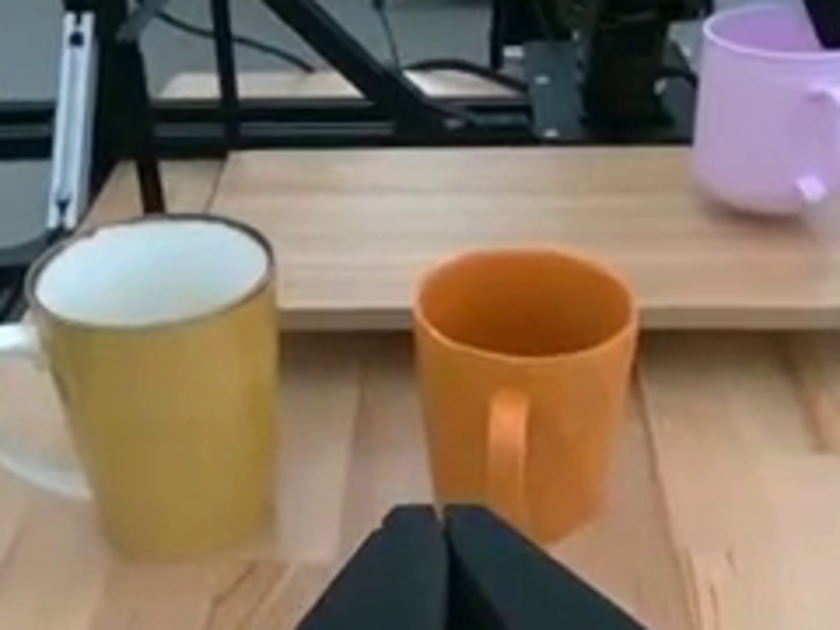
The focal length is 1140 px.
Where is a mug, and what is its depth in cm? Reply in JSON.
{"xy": [148, 330], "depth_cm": 40.5}
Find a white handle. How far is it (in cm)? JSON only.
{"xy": [8, 341], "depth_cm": 42.9}
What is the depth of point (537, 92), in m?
0.84
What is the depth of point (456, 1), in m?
1.17
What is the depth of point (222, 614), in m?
0.44
